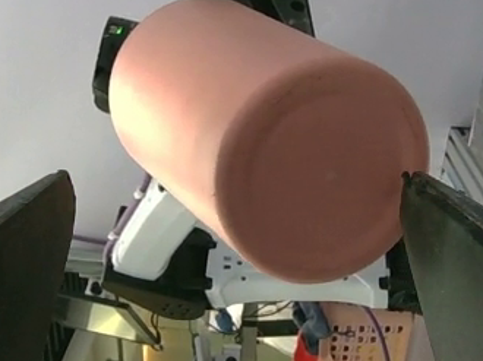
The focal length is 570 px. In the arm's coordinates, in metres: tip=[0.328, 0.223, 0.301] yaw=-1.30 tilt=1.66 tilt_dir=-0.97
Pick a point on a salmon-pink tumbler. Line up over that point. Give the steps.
Salmon-pink tumbler: at (286, 139)
Where the gripper would land: (323, 196)
Gap right in the picture ≈ 0.009 m, after correcting for the viewing angle (in raw pixels, the point is left of the landing spot)
Gap up in the picture ≈ -0.015 m, after correcting for the viewing angle (in raw pixels, the point is above the landing spot)
Picture right, in the arm's axes = (cos(yaw), sin(yaw)) = (cos(-1.30), sin(-1.30)) = (0.267, -0.964)
Picture up, in the arm's axes = (-sin(yaw), cos(yaw)) = (0.964, 0.267)
Move = gap right · picture right + gap up · picture up = 0.009 · (0.267, -0.964) + (-0.015) · (0.964, 0.267) = (-0.012, -0.013) m
Target = tip + move = (0.328, 0.223) + (-0.012, -0.013) = (0.316, 0.210) m
Length of the move = √((-0.012)² + (-0.013)²) = 0.018 m
Lined up already (within 0.02 m)? 0.018 < 0.02, so yes
